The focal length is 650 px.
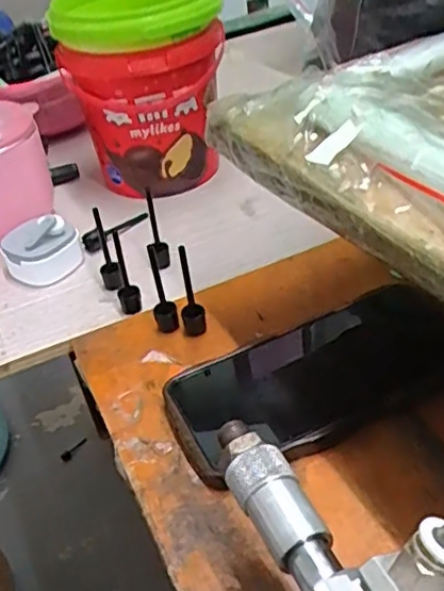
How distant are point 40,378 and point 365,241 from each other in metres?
1.251

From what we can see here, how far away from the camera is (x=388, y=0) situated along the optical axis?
41.9 cm

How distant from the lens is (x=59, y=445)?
1.279m

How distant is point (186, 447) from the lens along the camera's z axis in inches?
12.98

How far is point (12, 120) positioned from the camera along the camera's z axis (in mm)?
476

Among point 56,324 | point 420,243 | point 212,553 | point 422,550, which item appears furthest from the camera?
point 56,324

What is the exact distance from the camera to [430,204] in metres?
0.238

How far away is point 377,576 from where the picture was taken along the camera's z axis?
0.181m

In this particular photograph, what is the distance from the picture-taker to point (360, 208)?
25.8 cm

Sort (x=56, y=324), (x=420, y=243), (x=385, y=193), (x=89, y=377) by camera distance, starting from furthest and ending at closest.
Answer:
(x=56, y=324), (x=89, y=377), (x=385, y=193), (x=420, y=243)

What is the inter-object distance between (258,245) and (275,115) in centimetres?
16.5

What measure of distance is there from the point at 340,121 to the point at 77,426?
1131 millimetres

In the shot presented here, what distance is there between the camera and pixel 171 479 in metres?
0.327

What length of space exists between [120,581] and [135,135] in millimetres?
801

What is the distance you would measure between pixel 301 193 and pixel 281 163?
0.018 meters

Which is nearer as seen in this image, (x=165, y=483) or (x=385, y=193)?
(x=385, y=193)

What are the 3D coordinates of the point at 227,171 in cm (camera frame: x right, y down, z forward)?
(0.5, -10.9, 57.6)

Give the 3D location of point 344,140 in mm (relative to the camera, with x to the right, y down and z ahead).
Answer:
(53, -67, 284)

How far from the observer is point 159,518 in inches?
12.25

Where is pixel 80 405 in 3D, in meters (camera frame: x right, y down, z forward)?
(-0.296, 0.229, 1.337)

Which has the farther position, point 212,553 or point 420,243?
point 212,553

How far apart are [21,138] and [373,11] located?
0.262 m

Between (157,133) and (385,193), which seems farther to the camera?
(157,133)
